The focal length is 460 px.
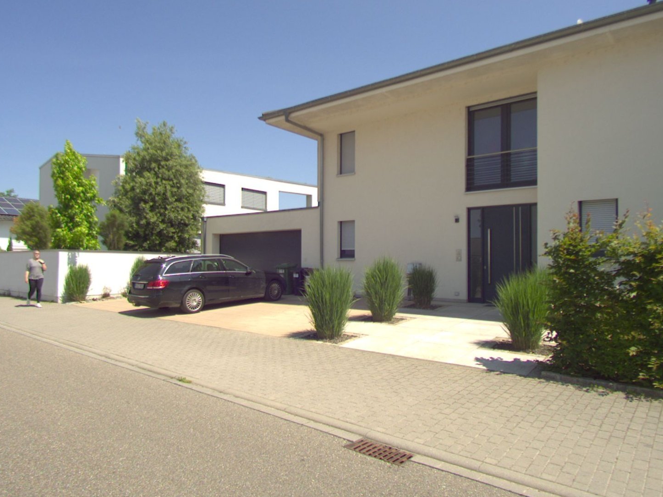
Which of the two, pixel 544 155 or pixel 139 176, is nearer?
pixel 544 155

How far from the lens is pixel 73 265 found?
1501cm

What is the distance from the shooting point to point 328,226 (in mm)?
15343

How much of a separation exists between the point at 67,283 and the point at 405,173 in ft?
37.9

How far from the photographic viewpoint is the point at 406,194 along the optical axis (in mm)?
13660

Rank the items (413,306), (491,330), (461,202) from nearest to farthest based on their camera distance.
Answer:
1. (491,330)
2. (413,306)
3. (461,202)

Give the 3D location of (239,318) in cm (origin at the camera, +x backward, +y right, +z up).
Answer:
(-1084, -220, -164)

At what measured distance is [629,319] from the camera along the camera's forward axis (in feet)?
18.9

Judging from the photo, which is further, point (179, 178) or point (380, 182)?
point (179, 178)

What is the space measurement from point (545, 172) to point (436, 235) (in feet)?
11.0

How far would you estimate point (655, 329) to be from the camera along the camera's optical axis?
5542 mm

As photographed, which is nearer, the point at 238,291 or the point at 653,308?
the point at 653,308

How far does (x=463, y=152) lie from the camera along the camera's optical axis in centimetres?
1268

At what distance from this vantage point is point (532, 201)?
38.4 ft

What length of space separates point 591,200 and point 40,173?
28121 mm

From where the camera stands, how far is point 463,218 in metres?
12.6

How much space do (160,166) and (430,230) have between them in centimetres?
1213

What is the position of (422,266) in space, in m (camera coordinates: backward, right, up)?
(-13.26, 2.58, -0.49)

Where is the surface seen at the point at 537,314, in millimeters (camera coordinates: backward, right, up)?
(-7310, 3165, -989)

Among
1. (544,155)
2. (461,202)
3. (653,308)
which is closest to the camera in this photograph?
(653,308)

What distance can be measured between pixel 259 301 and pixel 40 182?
786 inches

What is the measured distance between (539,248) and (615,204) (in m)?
2.11

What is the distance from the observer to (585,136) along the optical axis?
1010 centimetres
